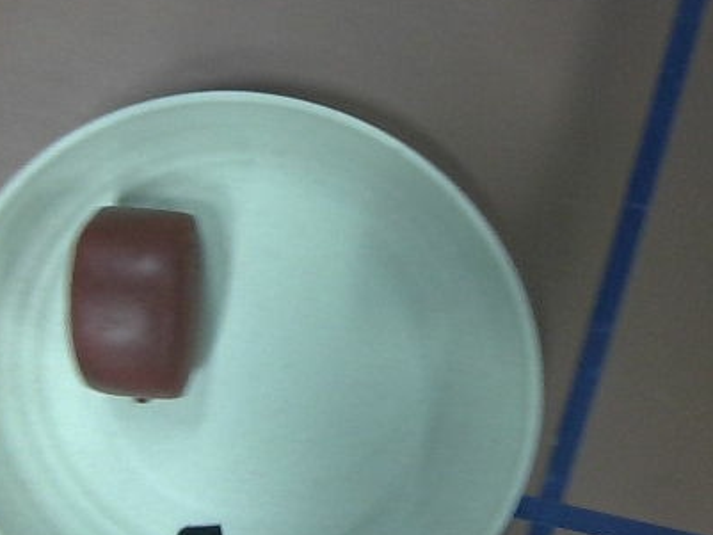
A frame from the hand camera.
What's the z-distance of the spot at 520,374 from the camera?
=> About 28.1 cm
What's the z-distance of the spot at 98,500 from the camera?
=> About 30.8 cm
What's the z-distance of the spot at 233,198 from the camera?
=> About 28.9 cm
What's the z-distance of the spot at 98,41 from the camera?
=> About 28.4 cm
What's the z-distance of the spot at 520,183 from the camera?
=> About 29.2 cm
